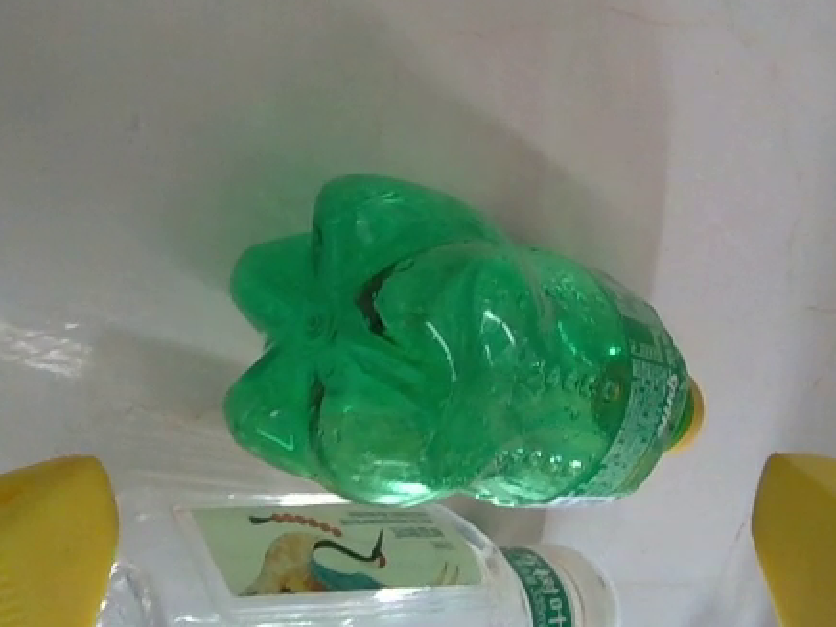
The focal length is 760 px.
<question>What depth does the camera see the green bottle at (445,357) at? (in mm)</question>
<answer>132</answer>
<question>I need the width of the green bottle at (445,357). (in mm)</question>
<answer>53</answer>
